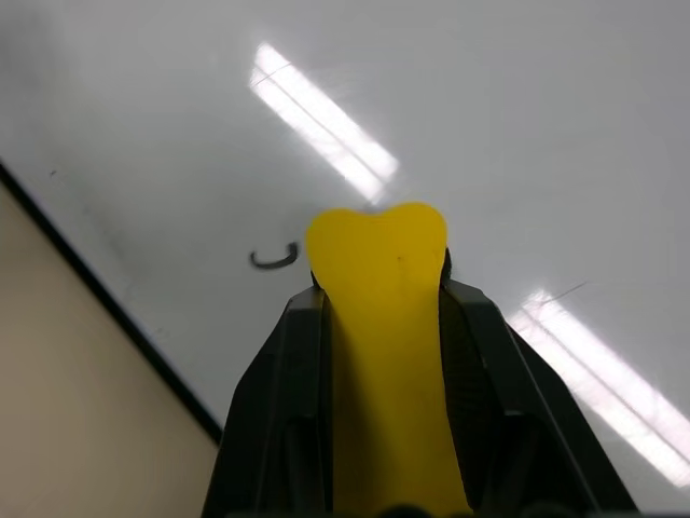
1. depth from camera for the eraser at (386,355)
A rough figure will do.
about 0.09m
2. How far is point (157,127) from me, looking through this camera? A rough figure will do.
about 0.12m
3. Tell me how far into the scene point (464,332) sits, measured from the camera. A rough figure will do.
about 0.08m
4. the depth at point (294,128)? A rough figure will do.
about 0.12m
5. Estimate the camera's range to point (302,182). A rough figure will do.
about 0.12m
